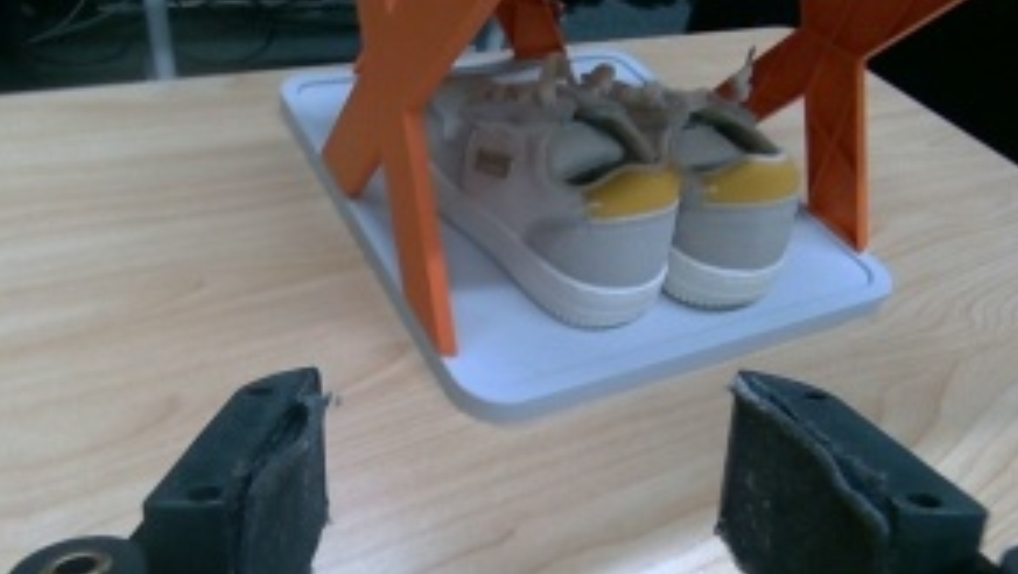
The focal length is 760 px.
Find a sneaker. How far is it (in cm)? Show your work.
Pixel: (554, 180)
Endpoints: (493, 252), (623, 111)
Size in pixels = sqrt((623 - 493)^2 + (252 - 111)^2) = 192 px
True size: about 8.0 cm
Distance = focal length * true size / size in pixels = 760 * 8.0 / 192 = 31.7 cm
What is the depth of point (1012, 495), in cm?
30.4
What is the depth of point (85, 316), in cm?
29.9
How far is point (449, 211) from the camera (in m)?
0.351
